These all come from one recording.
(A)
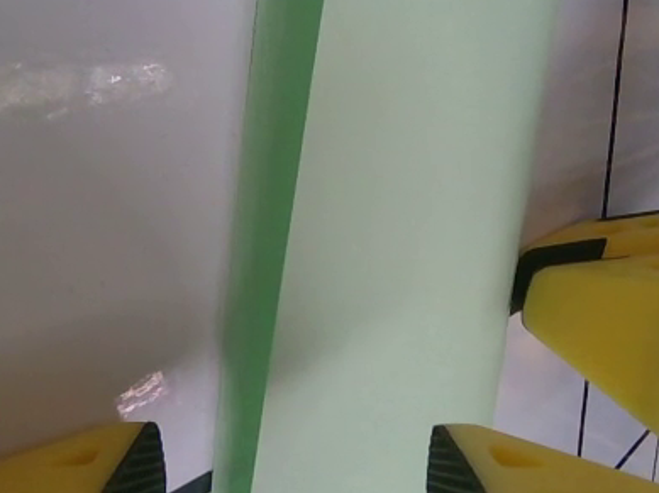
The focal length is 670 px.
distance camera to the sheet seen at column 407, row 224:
13.4cm
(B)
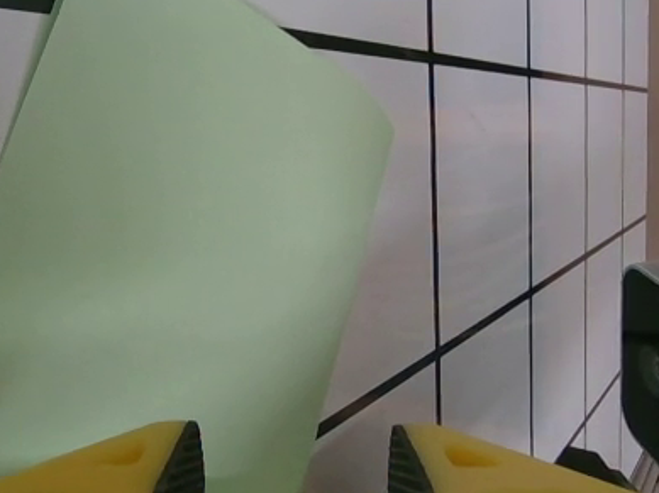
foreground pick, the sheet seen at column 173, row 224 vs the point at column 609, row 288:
The sheet seen at column 173, row 224
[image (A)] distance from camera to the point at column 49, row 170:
7.8cm
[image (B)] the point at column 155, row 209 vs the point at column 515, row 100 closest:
The point at column 155, row 209
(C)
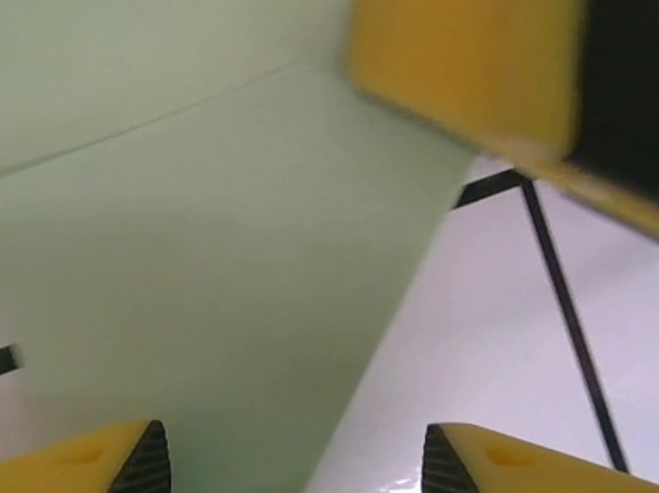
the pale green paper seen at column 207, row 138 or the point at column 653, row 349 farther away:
The point at column 653, row 349
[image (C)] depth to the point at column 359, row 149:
12.9cm
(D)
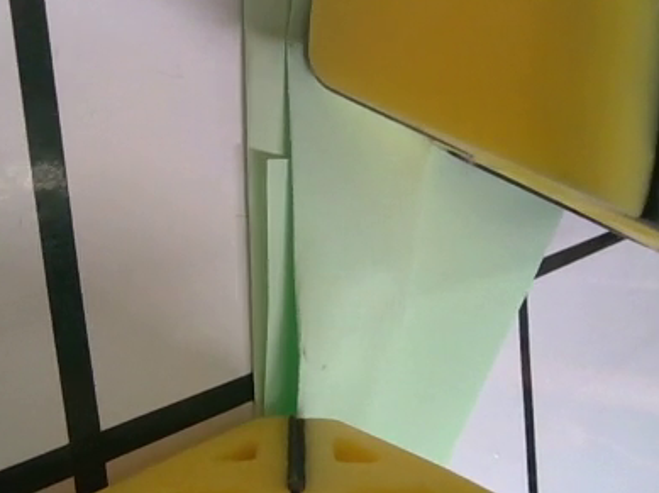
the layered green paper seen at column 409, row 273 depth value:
12.0cm
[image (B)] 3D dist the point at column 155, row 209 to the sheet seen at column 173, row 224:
0.6cm
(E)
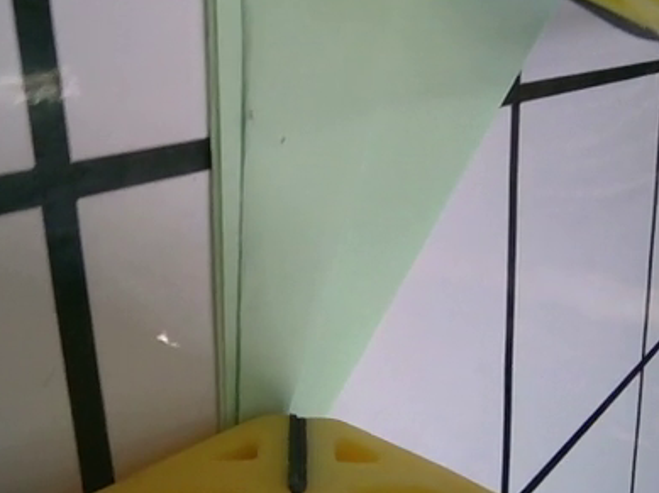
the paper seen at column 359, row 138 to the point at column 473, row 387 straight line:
6.7cm
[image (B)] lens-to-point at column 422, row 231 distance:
22.1cm
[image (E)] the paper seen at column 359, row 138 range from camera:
10.2cm
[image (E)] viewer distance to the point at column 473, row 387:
14.4cm
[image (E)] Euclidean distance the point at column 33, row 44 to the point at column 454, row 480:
6.3cm
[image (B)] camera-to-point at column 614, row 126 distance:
44.5cm
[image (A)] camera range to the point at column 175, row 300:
9.6cm
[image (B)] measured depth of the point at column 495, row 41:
26.5cm
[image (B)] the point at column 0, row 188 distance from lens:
10.0cm
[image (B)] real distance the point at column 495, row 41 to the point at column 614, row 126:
21.6cm
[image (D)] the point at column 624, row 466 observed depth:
19.3cm
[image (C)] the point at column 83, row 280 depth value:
10.9cm
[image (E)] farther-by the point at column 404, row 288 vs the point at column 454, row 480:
4.2cm
